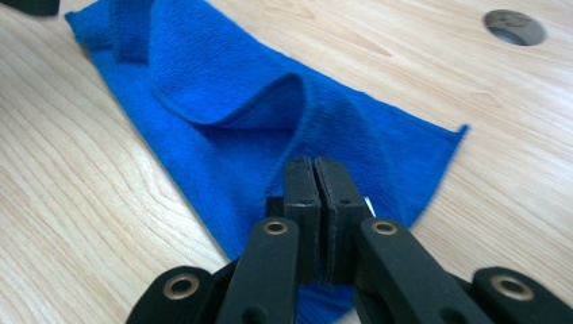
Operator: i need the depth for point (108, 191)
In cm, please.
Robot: 16.1 cm
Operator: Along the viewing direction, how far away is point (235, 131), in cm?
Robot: 17.5 cm
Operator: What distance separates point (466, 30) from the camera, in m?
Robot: 0.243 m
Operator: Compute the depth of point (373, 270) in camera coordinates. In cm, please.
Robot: 6.1 cm
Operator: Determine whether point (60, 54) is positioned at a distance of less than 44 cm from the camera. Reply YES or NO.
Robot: YES
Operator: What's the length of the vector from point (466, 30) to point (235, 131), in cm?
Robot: 21.4 cm
